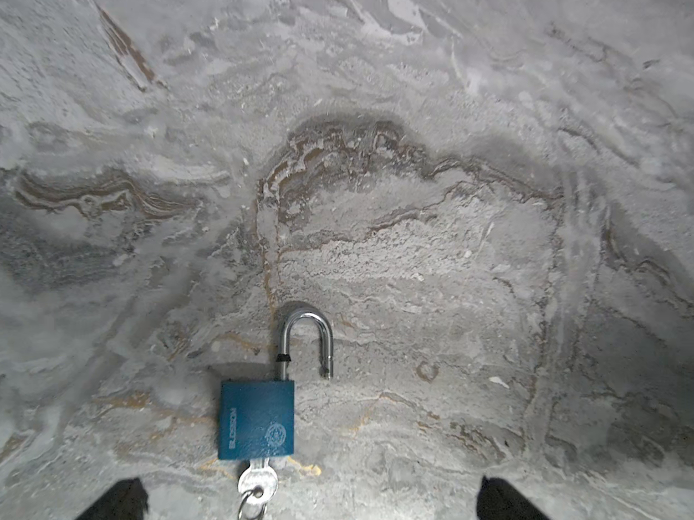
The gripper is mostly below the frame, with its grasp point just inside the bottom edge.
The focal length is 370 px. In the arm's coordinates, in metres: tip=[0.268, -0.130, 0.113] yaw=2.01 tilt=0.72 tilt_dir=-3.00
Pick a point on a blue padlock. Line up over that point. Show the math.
Blue padlock: pixel (257, 418)
Going straight down, the gripper lands at: (264, 450)
Offset right in the image ≈ -0.003 m
Offset up in the image ≈ 0.014 m
Image right, in the arm's axes = (cos(yaw), sin(yaw)) = (cos(2.01), sin(2.01)) = (-0.425, 0.905)
Image up, in the arm's axes = (-sin(yaw), cos(yaw)) = (-0.905, -0.425)
Move = offset right × image right + offset up × image up = -0.003 × (-0.425, 0.905) + 0.014 × (-0.905, -0.425) = (-0.011, -0.009) m
Goal = tip + move = (0.268, -0.130) + (-0.011, -0.009) = (0.257, -0.139) m
Length of the move = √((-0.011)² + (-0.009)²) = 0.014 m
Lined up before moving (within 0.02 m)? 0.014 < 0.02, so yes
